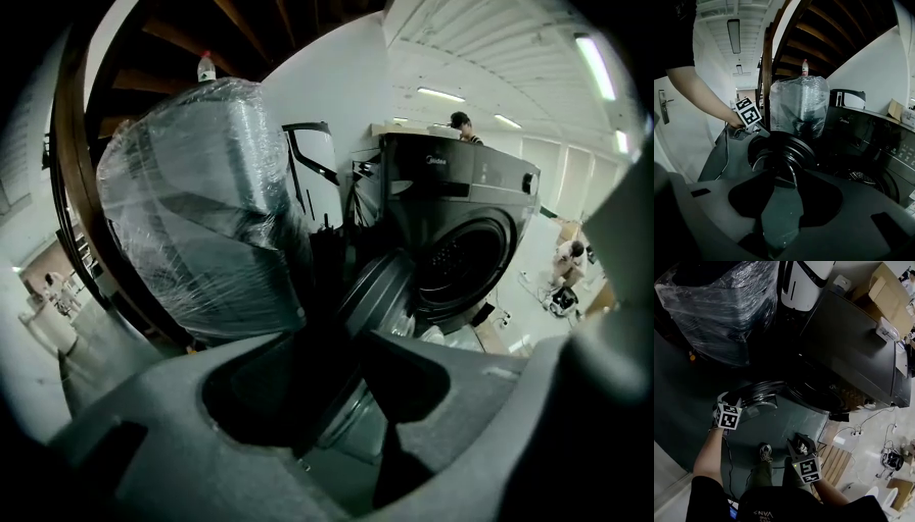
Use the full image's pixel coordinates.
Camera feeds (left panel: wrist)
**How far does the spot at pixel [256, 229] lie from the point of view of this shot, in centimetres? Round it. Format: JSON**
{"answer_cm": 39}

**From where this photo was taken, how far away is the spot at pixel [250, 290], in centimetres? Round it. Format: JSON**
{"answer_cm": 43}

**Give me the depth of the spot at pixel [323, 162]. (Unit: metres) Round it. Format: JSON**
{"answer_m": 1.02}

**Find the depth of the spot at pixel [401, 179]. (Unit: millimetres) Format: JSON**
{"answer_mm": 278}

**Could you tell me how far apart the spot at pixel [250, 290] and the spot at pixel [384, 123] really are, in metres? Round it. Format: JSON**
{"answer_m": 1.85}

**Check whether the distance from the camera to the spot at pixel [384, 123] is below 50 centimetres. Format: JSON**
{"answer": false}

